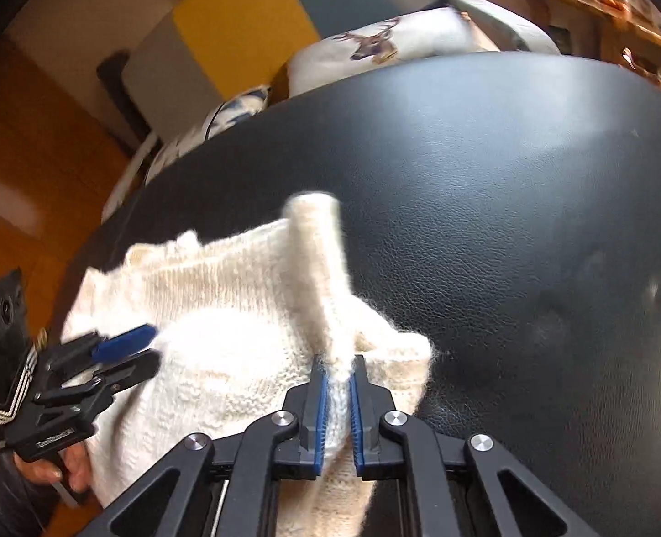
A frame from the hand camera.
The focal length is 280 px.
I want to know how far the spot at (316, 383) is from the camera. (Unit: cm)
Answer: 9.3 centimeters.
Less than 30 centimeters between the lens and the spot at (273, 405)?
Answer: Yes.
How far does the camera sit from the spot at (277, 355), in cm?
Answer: 13.1 centimeters.
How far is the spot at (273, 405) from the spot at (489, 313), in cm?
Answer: 11.0 centimeters.
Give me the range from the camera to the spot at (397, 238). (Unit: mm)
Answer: 160 millimeters.
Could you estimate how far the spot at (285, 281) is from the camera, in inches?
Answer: 5.9 inches.
